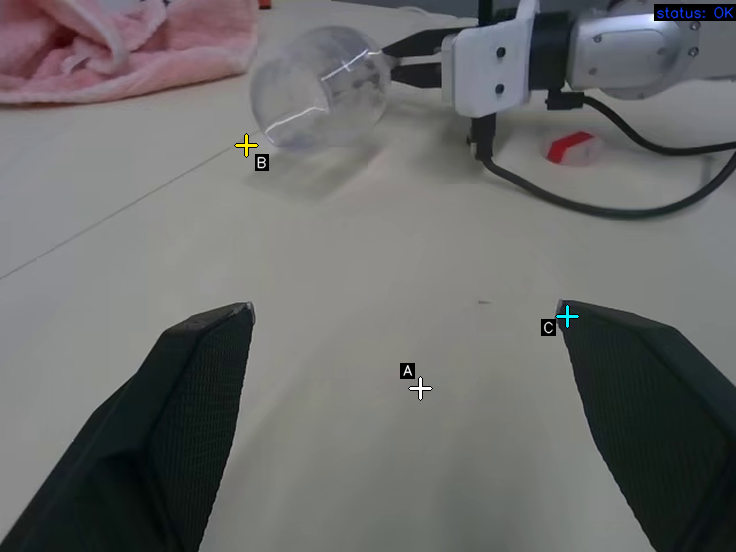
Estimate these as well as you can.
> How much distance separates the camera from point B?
0.354 metres
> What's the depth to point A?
0.186 metres
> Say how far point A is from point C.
0.094 metres
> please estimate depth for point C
0.102 metres
